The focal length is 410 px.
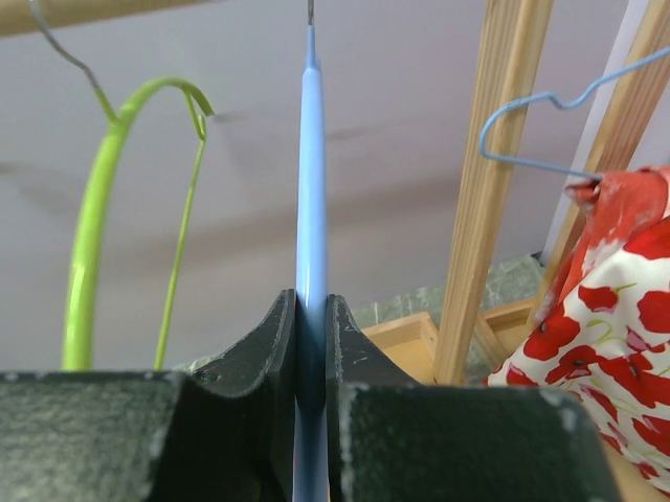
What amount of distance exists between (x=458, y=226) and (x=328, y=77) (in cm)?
22.9

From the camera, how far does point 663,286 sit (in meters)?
0.261

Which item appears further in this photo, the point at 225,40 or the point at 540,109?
the point at 540,109

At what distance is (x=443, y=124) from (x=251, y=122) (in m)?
0.259

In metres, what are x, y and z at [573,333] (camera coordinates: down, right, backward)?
(0.062, 0.188, -0.319)

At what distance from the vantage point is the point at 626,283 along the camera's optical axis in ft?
0.895

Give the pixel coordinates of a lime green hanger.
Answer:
[85, 230]

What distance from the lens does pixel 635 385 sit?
1.057 feet

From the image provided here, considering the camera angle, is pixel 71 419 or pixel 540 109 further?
pixel 540 109

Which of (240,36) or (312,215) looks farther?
(240,36)

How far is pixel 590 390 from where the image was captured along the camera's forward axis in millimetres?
385

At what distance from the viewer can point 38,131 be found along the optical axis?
41.6cm

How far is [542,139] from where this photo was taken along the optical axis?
62.8cm

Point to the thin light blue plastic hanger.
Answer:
(311, 157)

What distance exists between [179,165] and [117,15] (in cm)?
30.0

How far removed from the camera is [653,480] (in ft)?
1.338

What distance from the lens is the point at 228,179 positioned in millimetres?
517

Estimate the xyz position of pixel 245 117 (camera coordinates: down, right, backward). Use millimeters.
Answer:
(-157, -102, -473)

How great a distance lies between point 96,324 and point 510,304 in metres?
0.639
